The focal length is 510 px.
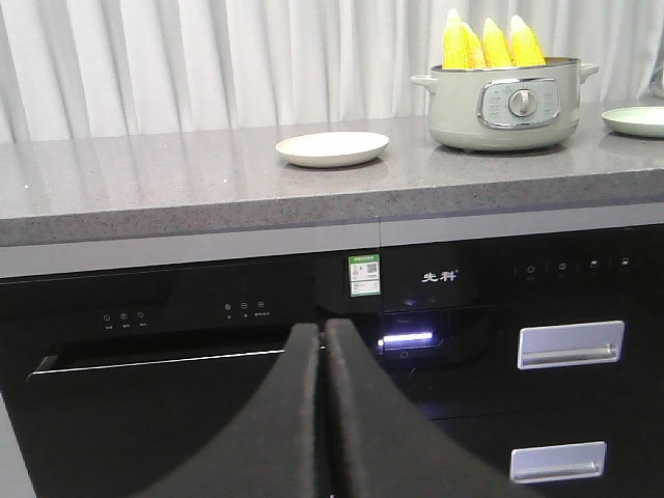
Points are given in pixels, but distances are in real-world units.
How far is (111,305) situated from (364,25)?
86.3cm

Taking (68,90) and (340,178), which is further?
(68,90)

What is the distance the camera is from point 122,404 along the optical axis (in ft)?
2.633

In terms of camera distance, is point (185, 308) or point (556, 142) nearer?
point (185, 308)

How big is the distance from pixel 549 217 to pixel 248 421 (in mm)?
738

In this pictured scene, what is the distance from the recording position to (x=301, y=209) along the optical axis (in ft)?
2.325

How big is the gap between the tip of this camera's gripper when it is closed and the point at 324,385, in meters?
0.014

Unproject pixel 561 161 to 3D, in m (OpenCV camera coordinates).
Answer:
(0.359, -0.100, 0.776)

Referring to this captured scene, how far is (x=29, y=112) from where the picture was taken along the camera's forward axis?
127.0cm

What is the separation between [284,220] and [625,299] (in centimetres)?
52.8

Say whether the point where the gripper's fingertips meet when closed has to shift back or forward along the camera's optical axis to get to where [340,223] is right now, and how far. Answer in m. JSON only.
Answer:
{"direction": "forward", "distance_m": 0.604}

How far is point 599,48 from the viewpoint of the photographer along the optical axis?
1.270 m

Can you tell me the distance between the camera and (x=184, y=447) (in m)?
0.840

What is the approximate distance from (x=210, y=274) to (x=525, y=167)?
0.481 meters

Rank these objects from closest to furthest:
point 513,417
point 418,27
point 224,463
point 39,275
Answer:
point 224,463 → point 39,275 → point 513,417 → point 418,27

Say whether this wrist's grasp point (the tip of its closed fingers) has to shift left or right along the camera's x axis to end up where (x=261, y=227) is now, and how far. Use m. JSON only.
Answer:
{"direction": "left", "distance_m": 0.081}

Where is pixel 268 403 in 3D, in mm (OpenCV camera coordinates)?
(-8, 28, 84)

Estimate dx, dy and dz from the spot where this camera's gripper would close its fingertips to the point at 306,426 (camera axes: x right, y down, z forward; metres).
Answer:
(-0.002, -0.001, -0.044)

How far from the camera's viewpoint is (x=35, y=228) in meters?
0.702

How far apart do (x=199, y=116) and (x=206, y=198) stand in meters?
0.626

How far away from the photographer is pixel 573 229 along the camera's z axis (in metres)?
0.746

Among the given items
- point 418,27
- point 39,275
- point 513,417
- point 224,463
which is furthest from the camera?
point 418,27

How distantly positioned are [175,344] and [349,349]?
73.0 cm

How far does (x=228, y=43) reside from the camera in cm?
124.0

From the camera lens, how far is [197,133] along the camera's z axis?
1271 millimetres

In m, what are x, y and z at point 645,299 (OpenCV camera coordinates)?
(0.493, 0.107, 0.793)
